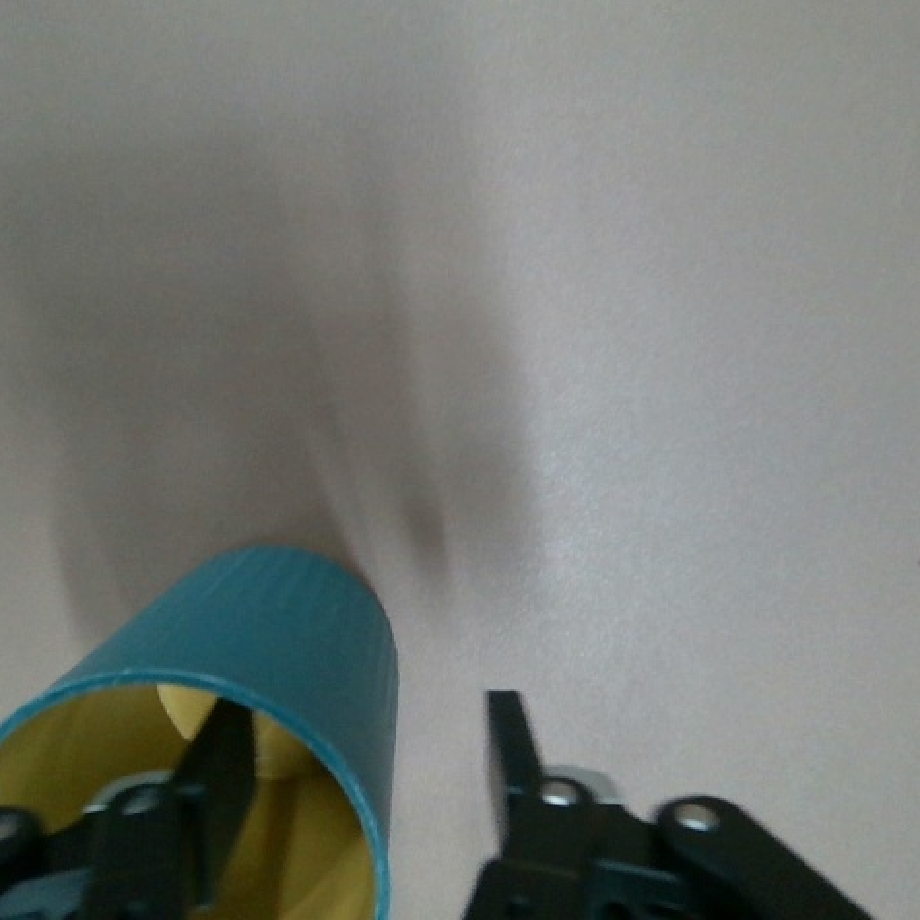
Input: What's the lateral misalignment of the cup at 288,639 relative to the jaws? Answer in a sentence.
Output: The lateral shift required before the jaws line up with the cup at 288,639 is 1.6 cm left.
